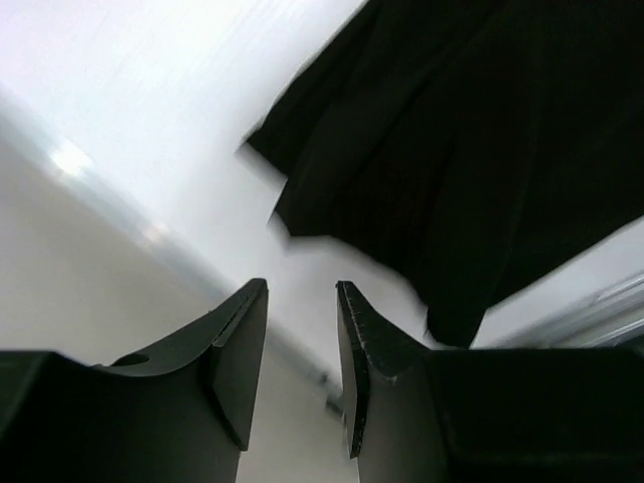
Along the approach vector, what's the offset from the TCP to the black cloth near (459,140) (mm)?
Roughly 110 mm.

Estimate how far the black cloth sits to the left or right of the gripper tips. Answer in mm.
It's 88 mm right.

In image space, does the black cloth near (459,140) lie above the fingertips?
Yes.

